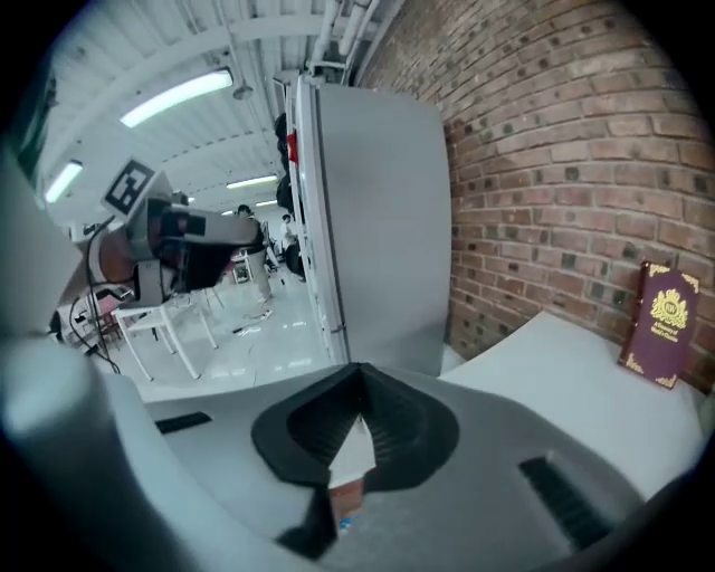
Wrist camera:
Please compare the surface at x=378, y=123 and the surface at x=267, y=156 and say which is nearer to the camera. Format: JSON

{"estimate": "surface at x=378, y=123"}

Tell me how far into the scene the surface at x=218, y=360 sits, measured from the camera. Answer in centimeters. Format: JSON

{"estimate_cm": 135}

how far away is the surface at x=292, y=279 from the camera in this shot
Answer in centimeters. Format: JSON

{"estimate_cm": 396}

What's the as-the-crow-flies distance from the surface at x=218, y=360 to the surface at x=504, y=326 (centimeters)? Format: JSON

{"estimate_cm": 228}

Is the surface at x=229, y=194 set back farther from the camera than the surface at x=461, y=137? Format: JSON

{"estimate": true}

Is the surface at x=504, y=326 more than 29 cm from where the picture was taken? Format: JSON

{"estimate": true}

Taking depth into account, what's the distance between the surface at x=461, y=137 and the surface at x=378, y=123 (centimeters)? Format: JSON

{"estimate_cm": 37}

